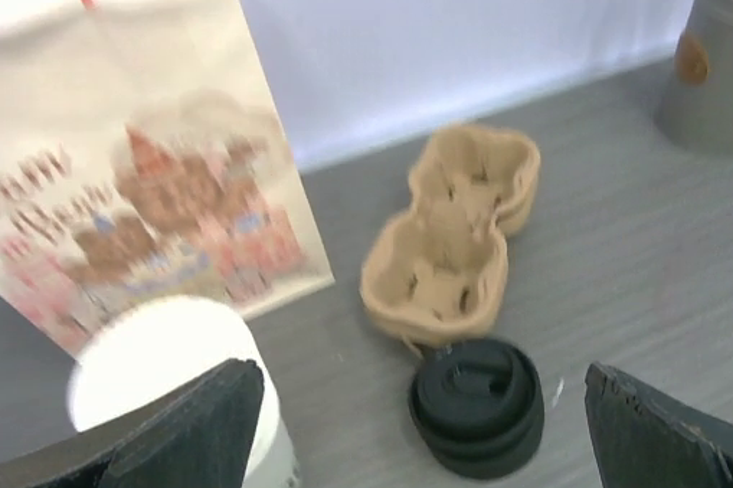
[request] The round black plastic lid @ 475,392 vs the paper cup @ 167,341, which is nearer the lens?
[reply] The paper cup is closer to the camera.
